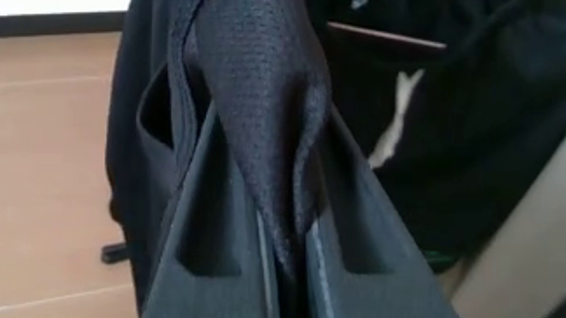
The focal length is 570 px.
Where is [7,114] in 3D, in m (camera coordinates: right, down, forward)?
(-0.792, -0.127, 1.555)

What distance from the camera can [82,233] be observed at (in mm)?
1381

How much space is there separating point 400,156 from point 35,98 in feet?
4.33

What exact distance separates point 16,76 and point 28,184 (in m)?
0.44

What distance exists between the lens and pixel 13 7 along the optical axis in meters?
1.74

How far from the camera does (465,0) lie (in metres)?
0.58

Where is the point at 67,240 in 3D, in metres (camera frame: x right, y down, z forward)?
(-0.528, 0.199, 1.353)

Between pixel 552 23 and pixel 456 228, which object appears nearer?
pixel 552 23

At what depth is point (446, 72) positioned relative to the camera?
23.03 inches

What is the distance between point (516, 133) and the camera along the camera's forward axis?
2.155 feet

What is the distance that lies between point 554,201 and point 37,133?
1.32 m

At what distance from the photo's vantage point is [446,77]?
0.59 meters

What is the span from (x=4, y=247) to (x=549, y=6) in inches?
48.09

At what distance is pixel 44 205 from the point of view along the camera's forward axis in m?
1.39

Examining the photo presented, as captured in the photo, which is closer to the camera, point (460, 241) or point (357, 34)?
point (357, 34)

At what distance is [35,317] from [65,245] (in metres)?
0.19

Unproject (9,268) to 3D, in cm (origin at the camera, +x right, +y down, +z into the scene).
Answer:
(-62.8, 25.2, 125.9)

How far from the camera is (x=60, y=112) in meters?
1.61

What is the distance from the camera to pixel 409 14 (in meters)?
0.60

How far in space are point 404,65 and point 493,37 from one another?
9.8cm
